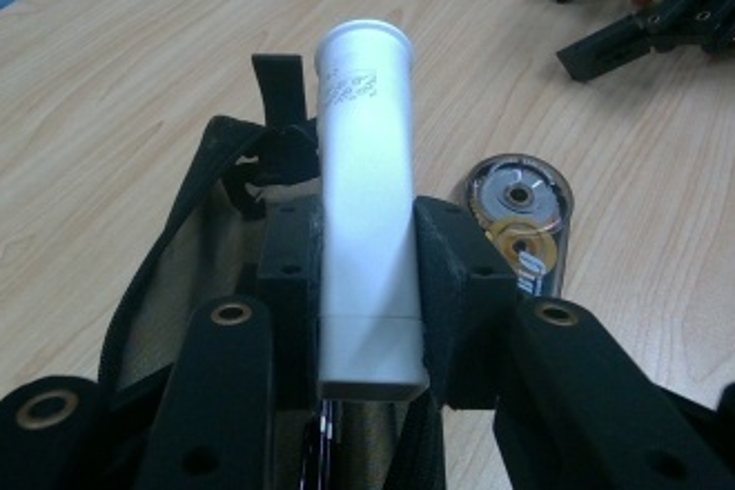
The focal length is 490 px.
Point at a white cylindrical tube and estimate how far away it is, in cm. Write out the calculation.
Location: (361, 194)
Edges: (325, 210), (411, 210)
Apparent span = 411 − 325 = 86 px
True span ≈ 1.9 cm
Distance = focal length × true span ÷ apparent span = 490 × 1.9 ÷ 86 = 10.8 cm
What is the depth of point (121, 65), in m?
0.312
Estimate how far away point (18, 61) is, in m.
0.322
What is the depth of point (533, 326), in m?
0.070
